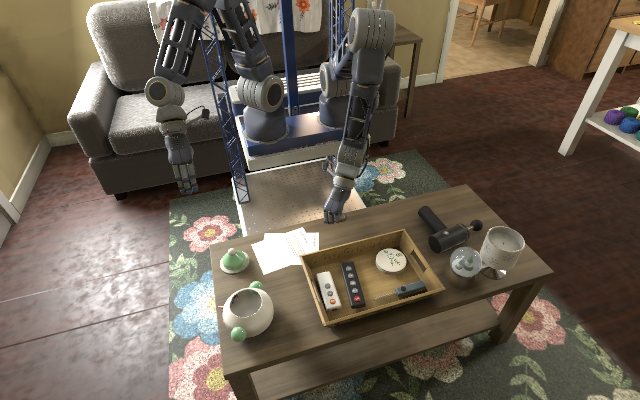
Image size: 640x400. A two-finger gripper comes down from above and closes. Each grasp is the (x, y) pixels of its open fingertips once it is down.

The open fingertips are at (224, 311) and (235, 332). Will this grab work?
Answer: No

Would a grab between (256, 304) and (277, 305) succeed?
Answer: Yes

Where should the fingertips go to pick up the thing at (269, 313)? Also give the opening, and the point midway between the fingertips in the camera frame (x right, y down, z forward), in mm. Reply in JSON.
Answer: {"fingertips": [[255, 304], [279, 307]], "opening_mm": 66, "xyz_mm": [-144, 289, 983]}

